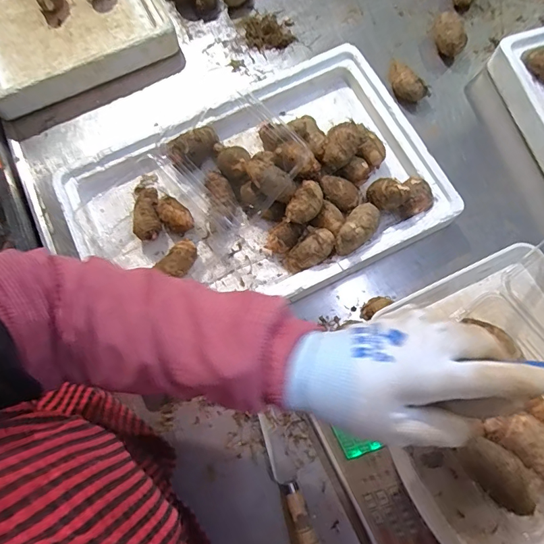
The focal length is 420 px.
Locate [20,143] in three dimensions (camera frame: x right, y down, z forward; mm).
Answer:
(-396, -203, 661)

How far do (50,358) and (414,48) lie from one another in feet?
2.20

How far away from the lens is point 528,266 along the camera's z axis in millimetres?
428

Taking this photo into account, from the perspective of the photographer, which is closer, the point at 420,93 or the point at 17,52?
the point at 420,93

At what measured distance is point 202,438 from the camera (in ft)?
1.66

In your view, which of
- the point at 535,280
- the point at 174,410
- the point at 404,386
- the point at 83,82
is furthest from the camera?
the point at 83,82

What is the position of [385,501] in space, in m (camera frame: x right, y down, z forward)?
(0.120, 0.242, 0.442)

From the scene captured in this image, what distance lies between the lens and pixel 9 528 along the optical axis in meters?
0.19

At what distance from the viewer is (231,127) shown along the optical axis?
2.015ft

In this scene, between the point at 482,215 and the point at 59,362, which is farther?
the point at 482,215

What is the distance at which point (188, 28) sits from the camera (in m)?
0.70

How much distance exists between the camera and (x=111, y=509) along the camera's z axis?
0.24 m

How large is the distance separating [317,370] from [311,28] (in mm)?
620

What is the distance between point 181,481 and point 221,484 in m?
0.05

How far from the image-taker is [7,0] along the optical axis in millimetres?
732

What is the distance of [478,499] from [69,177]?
606 millimetres

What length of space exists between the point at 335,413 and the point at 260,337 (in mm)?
69

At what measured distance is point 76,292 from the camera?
0.31 meters

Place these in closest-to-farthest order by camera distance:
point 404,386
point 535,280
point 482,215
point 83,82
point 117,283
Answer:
point 404,386
point 117,283
point 535,280
point 482,215
point 83,82

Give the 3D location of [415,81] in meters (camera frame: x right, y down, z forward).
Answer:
(0.211, -0.280, 0.615)

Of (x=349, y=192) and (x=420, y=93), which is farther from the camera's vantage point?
(x=420, y=93)

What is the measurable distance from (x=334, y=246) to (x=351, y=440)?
0.23 metres

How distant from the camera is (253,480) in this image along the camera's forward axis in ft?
1.59
